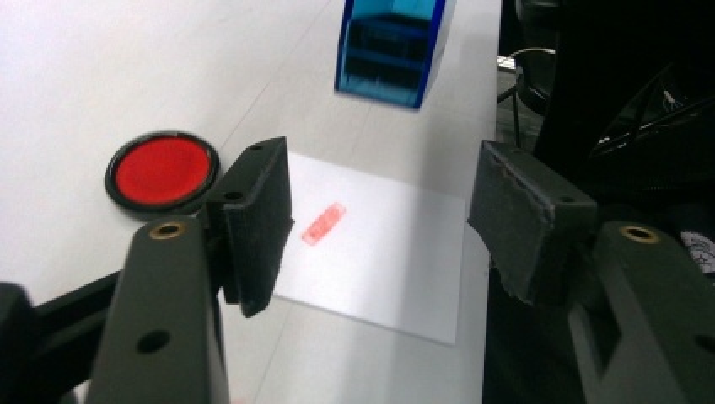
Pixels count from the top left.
Question: Please determine whether the sheet seen at (397, 271) is closer to the camera than the blue stamp seen at (392, 44).
[1] Yes
[2] No
Answer: [2]

Question: Please determine whether point (496, 332) is closer to the camera than point (155, 130).
[1] Yes
[2] No
Answer: [1]

Question: Please determine whether point (110, 34) is closer to the camera than point (429, 187).
[1] Yes
[2] No
Answer: [2]

